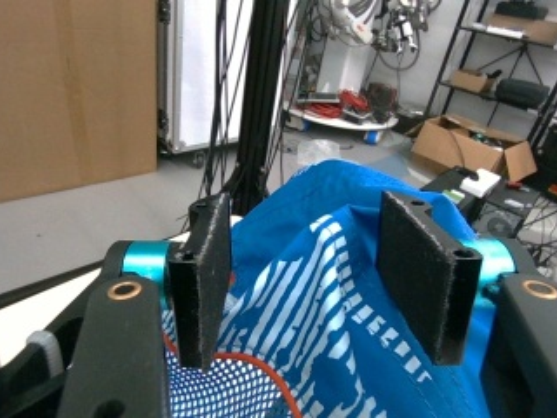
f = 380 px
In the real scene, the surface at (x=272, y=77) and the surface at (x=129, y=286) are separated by 4.0 ft, point to point.
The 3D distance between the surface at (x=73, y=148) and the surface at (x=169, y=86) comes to 1.7 ft.
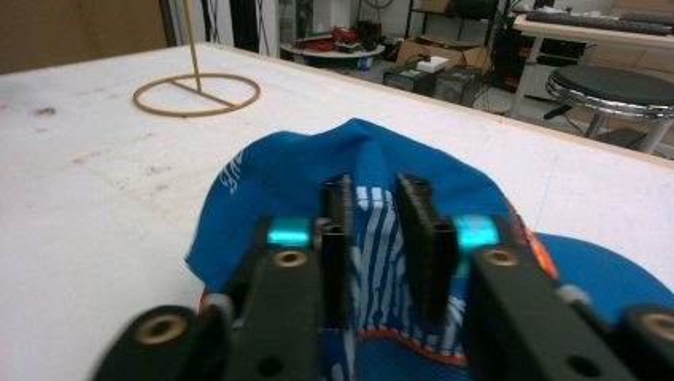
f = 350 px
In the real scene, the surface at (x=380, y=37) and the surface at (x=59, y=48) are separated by 8.2 ft, point to point.
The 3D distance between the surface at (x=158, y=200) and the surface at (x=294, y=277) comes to 0.8 ft.
